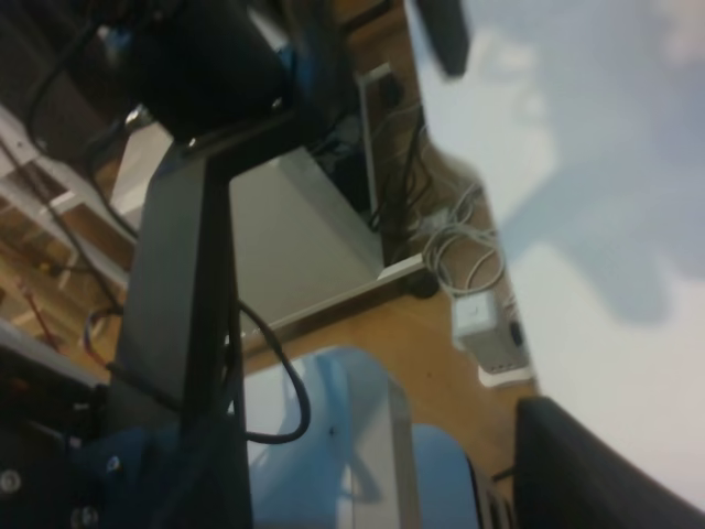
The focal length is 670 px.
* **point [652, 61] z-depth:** 0.353 metres
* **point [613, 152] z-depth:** 0.331 metres
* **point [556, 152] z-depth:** 0.349 metres
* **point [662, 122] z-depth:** 0.326 metres
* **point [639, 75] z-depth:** 0.353 metres
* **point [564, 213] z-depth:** 0.324 metres
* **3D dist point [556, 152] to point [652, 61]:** 0.070 metres
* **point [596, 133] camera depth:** 0.343 metres
